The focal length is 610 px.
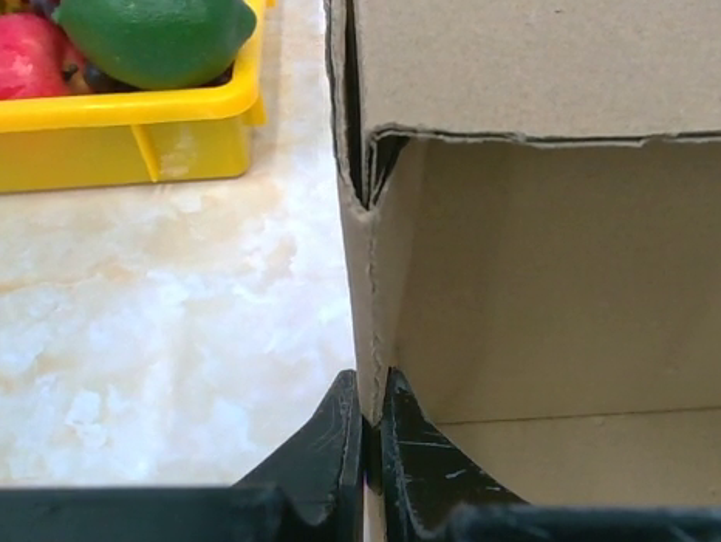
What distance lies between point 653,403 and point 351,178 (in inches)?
7.47

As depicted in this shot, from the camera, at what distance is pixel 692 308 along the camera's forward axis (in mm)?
185

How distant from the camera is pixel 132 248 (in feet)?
1.059

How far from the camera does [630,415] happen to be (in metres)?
0.228

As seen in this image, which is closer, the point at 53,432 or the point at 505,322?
the point at 505,322

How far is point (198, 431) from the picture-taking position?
25.0cm

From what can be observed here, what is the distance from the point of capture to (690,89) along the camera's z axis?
0.261 feet

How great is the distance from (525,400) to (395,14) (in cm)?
16.0

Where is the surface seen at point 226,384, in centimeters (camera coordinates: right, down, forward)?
(-5.9, 5.0, 26.5)

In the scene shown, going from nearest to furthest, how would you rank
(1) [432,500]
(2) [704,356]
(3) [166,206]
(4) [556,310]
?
(1) [432,500] → (4) [556,310] → (2) [704,356] → (3) [166,206]

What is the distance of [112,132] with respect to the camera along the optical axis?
0.316 metres

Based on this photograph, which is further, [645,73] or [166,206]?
[166,206]

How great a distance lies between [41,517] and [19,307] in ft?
1.008

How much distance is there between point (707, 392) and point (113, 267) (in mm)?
279

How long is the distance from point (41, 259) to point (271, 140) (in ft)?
0.486

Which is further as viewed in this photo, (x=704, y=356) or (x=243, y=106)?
(x=243, y=106)

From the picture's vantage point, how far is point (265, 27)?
1.552 feet

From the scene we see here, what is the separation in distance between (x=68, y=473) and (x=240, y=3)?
0.227 metres

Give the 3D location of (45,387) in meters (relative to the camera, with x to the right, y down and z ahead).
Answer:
(-0.141, 0.052, 0.268)

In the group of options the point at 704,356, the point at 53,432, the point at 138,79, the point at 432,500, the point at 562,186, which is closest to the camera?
the point at 432,500

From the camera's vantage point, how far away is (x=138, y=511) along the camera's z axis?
0.108 feet

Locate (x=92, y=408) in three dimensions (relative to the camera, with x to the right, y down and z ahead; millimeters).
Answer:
(-117, 60, 260)

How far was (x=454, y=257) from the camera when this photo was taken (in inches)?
6.45
